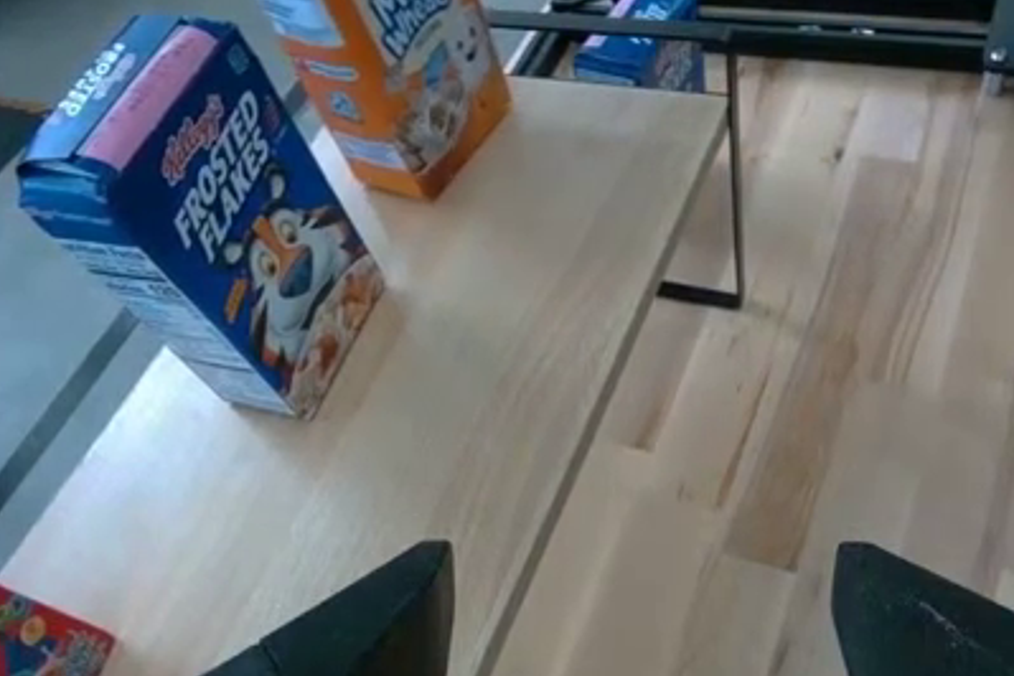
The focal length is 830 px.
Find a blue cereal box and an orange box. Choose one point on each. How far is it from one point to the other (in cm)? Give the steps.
Blue cereal box: pixel (176, 189), depth ≈ 23.7 cm
Orange box: pixel (385, 34), depth ≈ 31.0 cm
Difference in the image plane ≈ 9.2 cm
Depth difference = 31.0 - 23.7 = 7.3 cm
Distance = √(difference in the image plane² + depth difference²) = √(9.2² + 7.3²) = 11.7 cm
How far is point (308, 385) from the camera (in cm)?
31.1
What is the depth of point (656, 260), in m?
0.325
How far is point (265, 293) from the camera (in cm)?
27.9
